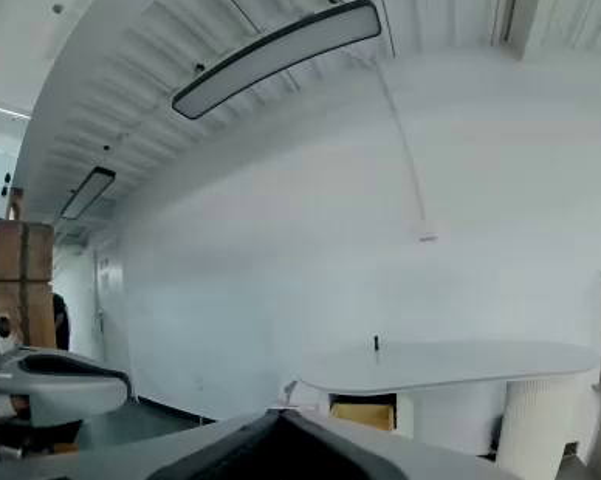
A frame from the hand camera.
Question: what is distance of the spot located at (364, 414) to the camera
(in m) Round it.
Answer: 0.7

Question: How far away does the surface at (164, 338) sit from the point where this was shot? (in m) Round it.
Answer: 1.9

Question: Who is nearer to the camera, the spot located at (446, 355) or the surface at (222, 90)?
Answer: spot located at (446, 355)

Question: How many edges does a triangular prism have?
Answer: Nine

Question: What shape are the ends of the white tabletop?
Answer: The ends of the tabletop are rounded.

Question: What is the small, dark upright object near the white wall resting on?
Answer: The white tabletop

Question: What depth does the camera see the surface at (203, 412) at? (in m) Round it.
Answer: 1.5

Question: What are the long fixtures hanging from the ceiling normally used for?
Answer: They are used to light up the room.

